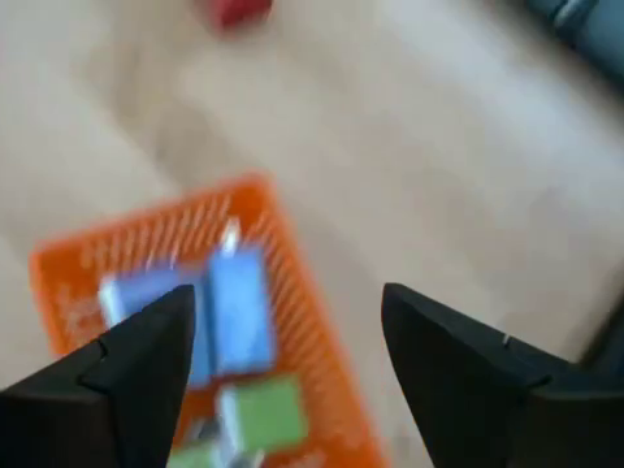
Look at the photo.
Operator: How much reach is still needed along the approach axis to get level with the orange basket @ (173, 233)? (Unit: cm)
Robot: 9.0cm.
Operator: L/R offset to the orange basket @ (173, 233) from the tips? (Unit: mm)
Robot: 49mm left.
